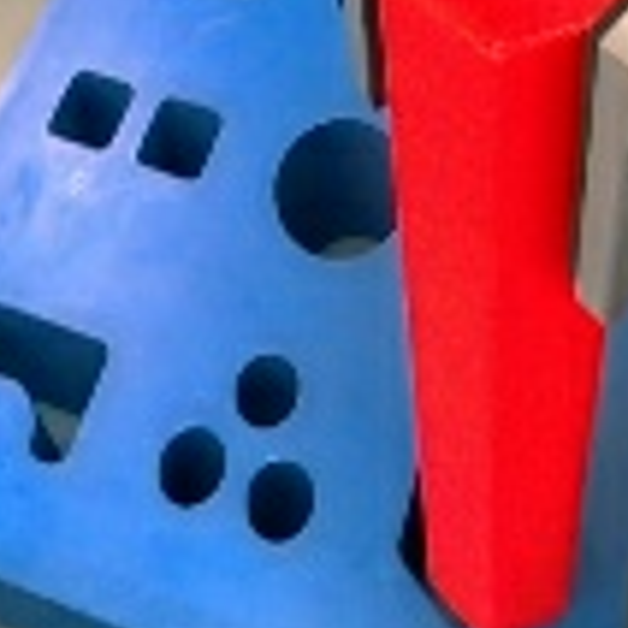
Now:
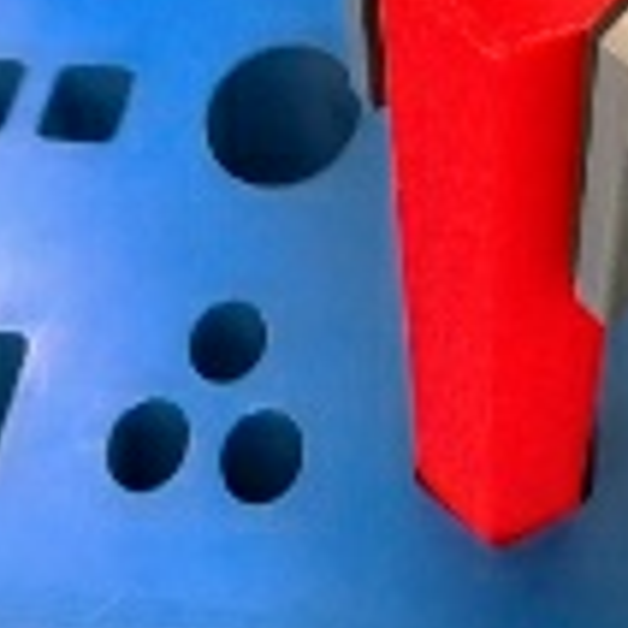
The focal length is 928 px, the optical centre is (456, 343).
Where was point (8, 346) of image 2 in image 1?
[93, 350]
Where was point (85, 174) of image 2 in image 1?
[171, 208]
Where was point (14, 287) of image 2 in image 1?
[103, 297]
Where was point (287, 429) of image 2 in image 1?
[304, 482]
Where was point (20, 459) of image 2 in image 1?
[92, 452]
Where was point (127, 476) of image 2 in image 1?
[171, 490]
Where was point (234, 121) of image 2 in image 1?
[300, 186]
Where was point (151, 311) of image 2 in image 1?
[208, 347]
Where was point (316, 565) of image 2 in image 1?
[308, 605]
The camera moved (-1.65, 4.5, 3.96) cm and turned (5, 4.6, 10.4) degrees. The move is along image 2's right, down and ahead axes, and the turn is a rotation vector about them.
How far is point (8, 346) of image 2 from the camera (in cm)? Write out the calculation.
In image 1: (93, 350)
Lens distortion: small
Corrected for the turn = (93, 350) rotated by (-5, -4.6, -10.4) degrees = (16, 508)
Disparity in y = 508 - 346 = 162 px
Pixels from centre = 508 - 343 = 165 px
Depth = (focal length * move down - pixels from centre * move ahead) / disparity = (928 * 4.5 - 165 * 3.96) / 162 = (4176 - 653.4) / 162 = 3522.6 / 162 = 21.7 cm
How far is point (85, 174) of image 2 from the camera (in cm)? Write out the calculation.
In image 1: (171, 208)
Lens distortion: small, but non-square pixels can throw off triangulation
Depth ≈ 24.2 cm
